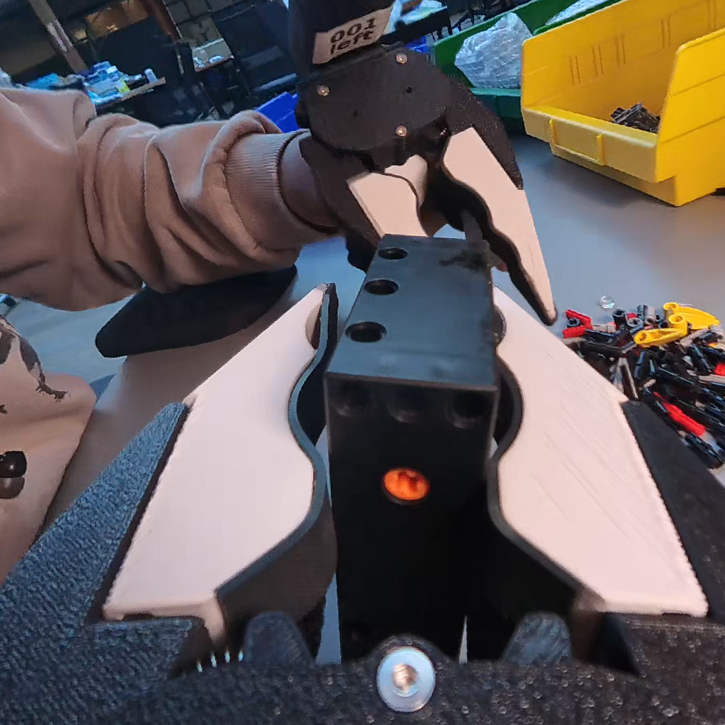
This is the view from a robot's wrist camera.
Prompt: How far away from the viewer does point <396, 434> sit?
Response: Along the camera's viewing axis, point <396, 434> is 75 millimeters out.

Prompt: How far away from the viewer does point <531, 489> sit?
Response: Along the camera's viewing axis, point <531, 489> is 75 millimeters out.

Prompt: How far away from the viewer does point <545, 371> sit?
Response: Along the camera's viewing axis, point <545, 371> is 98 millimeters out.

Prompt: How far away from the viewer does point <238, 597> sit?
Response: Along the camera's viewing axis, point <238, 597> is 66 millimeters out.

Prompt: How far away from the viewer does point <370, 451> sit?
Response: Along the camera's viewing axis, point <370, 451> is 79 millimeters out.

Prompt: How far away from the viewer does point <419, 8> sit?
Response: Along the camera's viewing axis, point <419, 8> is 2420 millimeters out.

